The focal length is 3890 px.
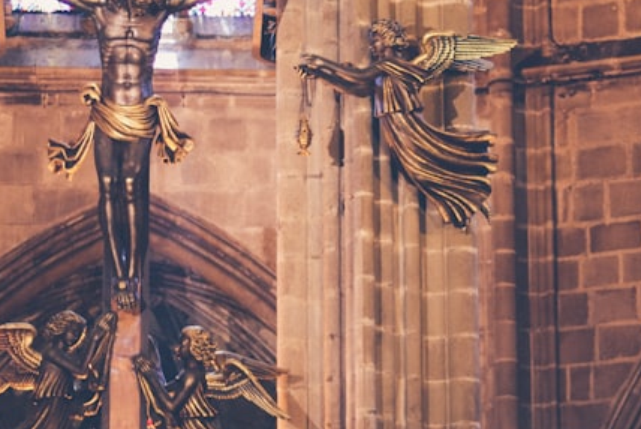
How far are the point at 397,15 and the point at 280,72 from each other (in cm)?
63

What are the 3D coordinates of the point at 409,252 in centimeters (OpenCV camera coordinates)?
(42, 18, 1838)

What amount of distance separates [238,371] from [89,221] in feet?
16.1

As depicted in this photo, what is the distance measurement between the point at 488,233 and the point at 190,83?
2.26 metres

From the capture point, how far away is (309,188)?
60.8 feet

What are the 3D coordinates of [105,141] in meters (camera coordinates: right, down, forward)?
(-1.02, -0.34, 18.44)

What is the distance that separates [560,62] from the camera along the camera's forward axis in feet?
74.0

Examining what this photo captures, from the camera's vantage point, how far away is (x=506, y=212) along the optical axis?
2215cm

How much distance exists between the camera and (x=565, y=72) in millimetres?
22530

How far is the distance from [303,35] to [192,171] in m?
4.55

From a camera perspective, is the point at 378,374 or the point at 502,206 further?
the point at 502,206

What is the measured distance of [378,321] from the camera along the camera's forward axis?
18.2 meters

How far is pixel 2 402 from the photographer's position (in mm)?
23552

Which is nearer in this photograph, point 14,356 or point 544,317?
point 14,356

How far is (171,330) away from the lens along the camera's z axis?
2366cm

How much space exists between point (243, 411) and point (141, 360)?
5551 millimetres

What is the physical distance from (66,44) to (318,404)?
550 cm

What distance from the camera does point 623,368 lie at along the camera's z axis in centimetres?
2211

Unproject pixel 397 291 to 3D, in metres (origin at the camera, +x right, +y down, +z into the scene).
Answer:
(0.36, 0.36, 18.32)

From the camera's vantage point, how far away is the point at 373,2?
61.2ft

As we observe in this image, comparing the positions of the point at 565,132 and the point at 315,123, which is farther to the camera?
the point at 565,132
